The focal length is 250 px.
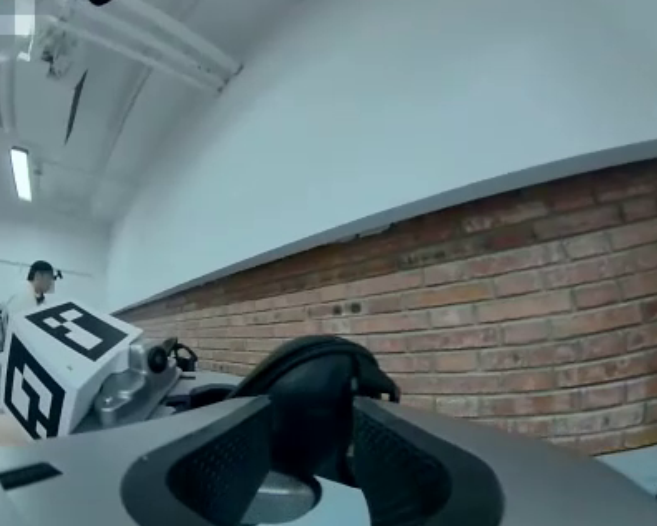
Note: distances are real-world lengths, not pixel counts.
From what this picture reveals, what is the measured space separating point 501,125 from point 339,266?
0.61 meters

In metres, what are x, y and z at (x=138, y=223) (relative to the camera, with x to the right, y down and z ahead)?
(-1.816, -0.411, 2.036)

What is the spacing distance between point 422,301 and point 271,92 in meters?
1.15

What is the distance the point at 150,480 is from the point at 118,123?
292.2cm

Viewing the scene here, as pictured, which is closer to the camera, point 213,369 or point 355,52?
point 355,52

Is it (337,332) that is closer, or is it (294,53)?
(337,332)

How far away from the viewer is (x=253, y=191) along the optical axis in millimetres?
1009

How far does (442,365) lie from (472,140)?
56.1 cm

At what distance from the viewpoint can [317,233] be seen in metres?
0.76

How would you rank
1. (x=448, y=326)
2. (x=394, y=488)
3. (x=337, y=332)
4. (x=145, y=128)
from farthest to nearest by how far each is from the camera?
1. (x=145, y=128)
2. (x=337, y=332)
3. (x=448, y=326)
4. (x=394, y=488)

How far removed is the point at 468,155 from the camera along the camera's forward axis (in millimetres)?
532

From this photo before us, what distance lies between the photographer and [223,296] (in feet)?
4.04

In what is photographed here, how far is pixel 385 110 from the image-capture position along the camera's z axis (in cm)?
68.8

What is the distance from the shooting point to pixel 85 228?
2610 millimetres

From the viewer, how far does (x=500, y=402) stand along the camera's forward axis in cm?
49.5

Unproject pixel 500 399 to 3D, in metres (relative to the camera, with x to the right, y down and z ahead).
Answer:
(0.419, 0.318, 0.497)

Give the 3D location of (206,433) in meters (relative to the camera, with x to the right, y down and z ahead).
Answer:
(-0.039, 0.056, 0.066)

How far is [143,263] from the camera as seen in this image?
5.796 ft

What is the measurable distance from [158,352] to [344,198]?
25.91 inches

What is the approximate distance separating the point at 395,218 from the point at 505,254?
29.9 centimetres

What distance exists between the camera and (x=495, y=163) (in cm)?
49.6

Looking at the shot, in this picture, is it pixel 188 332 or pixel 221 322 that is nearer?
pixel 221 322

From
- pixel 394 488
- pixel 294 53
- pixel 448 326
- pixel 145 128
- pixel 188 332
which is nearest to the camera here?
pixel 394 488
